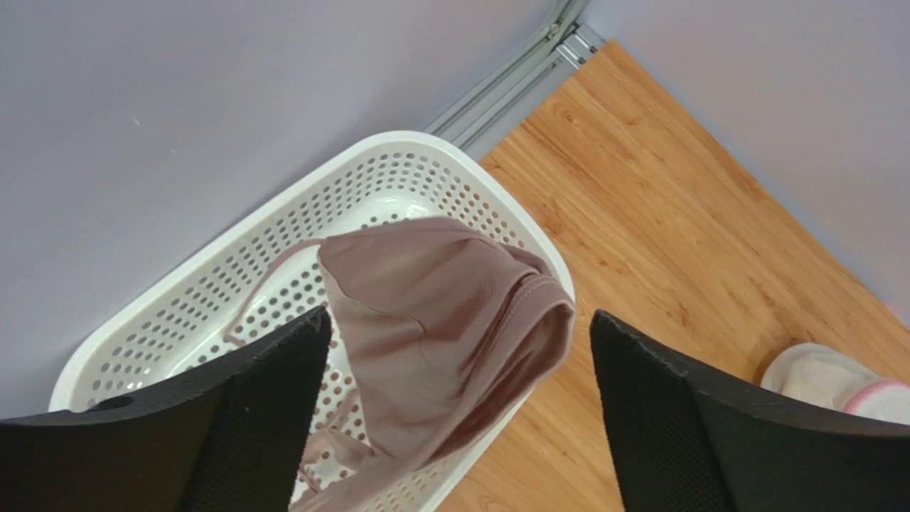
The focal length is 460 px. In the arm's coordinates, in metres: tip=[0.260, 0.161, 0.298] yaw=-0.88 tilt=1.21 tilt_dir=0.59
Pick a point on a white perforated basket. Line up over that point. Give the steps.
White perforated basket: at (428, 171)
Going straight down, the gripper lands at: (373, 378)
Offset right in the picture ~ 0.032 m
Offset up in the picture ~ 0.185 m
Picture right, in the arm's axes = (cos(yaw), sin(yaw)) = (cos(-0.88), sin(-0.88)) = (0.637, -0.771)
Picture up, in the arm's axes = (-sin(yaw), cos(yaw)) = (0.771, 0.637)
Move = offset right * picture right + offset up * picture up = 0.032 * (0.637, -0.771) + 0.185 * (0.771, 0.637) = (0.163, 0.093) m
New position = tip + move = (0.260, 0.161) + (0.163, 0.093) = (0.423, 0.254) m
Distance to move = sqrt(0.163**2 + 0.093**2) = 0.188 m
Lined up to begin with (within 0.02 m)? 0.188 >= 0.02, so no
